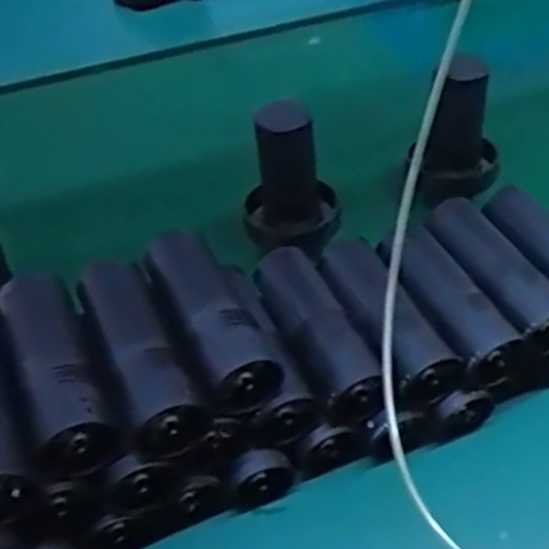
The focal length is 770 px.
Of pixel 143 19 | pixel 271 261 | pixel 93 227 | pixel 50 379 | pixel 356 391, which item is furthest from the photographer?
pixel 143 19

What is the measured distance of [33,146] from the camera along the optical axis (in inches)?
45.36

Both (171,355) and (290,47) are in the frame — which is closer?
(171,355)

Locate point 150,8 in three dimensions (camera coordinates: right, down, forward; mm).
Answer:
(-196, -421, 1286)

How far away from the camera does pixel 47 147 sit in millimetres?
1158

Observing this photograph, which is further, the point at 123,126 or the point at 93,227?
the point at 123,126

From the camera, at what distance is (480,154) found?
2.751 feet

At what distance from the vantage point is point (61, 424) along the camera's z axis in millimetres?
505

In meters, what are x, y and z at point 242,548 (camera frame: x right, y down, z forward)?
(-0.026, 0.217, 0.600)

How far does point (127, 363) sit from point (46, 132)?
0.68 m

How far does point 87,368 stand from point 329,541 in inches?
9.13

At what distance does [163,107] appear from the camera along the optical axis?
45.84 inches

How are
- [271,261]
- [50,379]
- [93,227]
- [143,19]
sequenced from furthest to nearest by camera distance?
[143,19] → [93,227] → [271,261] → [50,379]

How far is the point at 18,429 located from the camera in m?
0.51

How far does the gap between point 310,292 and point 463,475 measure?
200 millimetres

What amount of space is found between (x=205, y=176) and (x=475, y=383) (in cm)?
53.0

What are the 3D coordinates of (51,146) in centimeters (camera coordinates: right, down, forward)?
(-32.0, -18.3, 115.7)

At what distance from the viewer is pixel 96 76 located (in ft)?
3.61

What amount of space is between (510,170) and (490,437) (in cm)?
45.6

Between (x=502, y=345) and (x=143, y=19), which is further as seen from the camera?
(x=143, y=19)

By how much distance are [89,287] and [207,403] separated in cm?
14.7

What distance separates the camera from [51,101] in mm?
1096

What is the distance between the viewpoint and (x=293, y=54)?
45.86 inches
